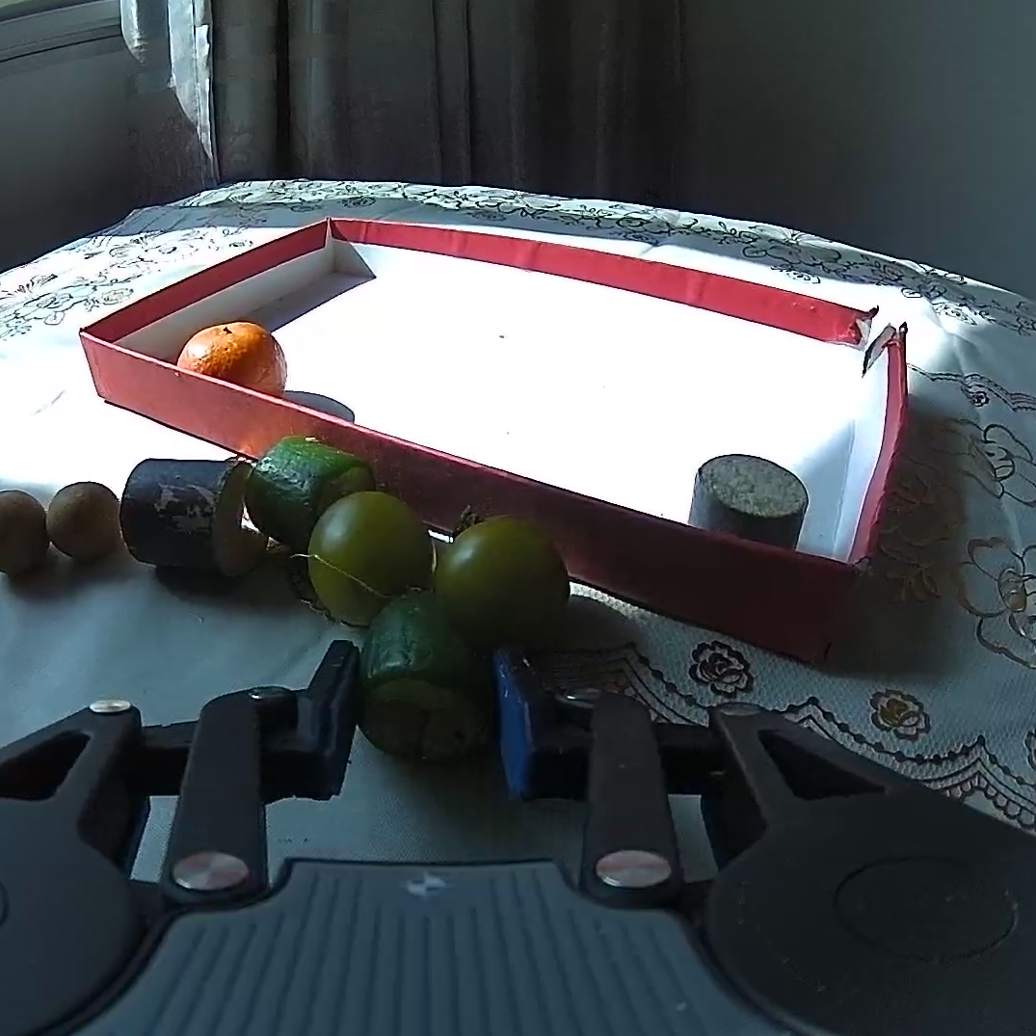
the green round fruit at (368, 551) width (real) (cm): 3
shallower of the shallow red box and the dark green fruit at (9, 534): dark green fruit
